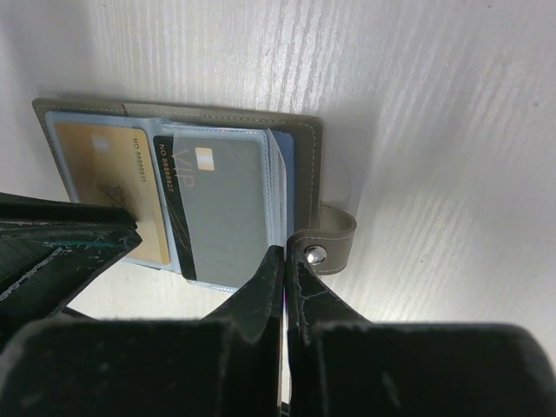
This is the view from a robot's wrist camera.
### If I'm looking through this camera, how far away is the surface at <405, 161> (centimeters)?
14.9 centimeters

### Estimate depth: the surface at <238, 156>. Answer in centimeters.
16.7 centimeters

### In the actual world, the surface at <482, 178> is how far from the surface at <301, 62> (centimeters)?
8.3 centimeters

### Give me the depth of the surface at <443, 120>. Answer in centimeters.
13.7 centimeters

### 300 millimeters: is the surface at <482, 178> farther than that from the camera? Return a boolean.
false

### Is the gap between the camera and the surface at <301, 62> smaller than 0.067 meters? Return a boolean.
false

